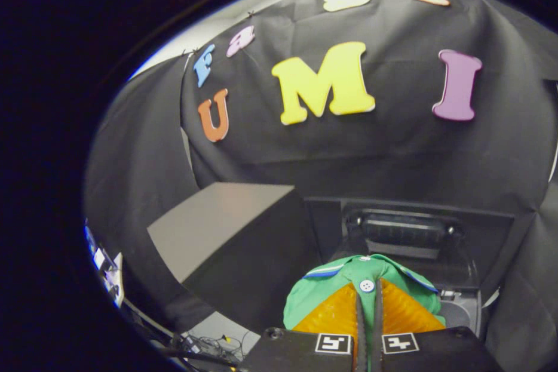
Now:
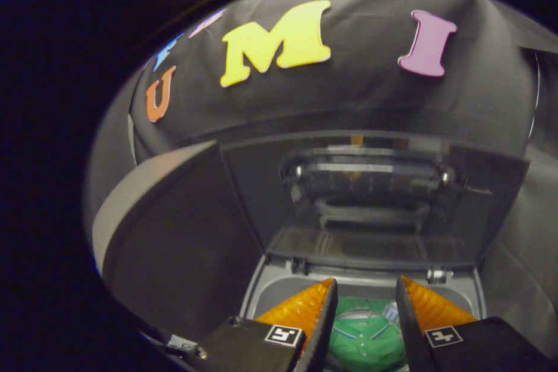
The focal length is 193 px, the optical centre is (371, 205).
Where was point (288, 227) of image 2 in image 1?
[346, 252]
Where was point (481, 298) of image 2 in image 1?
[479, 315]
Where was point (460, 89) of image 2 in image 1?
[488, 130]
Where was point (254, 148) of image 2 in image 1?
[329, 203]
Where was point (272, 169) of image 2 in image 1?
[341, 216]
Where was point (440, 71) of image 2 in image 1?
[470, 115]
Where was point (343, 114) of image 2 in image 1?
[389, 157]
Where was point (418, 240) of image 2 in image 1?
[436, 268]
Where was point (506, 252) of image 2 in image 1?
[524, 280]
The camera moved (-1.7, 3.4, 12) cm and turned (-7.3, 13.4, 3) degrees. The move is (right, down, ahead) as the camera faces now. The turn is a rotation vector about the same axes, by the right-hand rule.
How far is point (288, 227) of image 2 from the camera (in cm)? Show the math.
Match in image 1: (346, 252)
Lens distortion: too large to triangulate
Depth by eye ≈ 26.5 cm
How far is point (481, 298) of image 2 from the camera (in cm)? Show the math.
Match in image 1: (479, 315)
Lens distortion: too large to triangulate
Depth by eye ≈ 22.2 cm
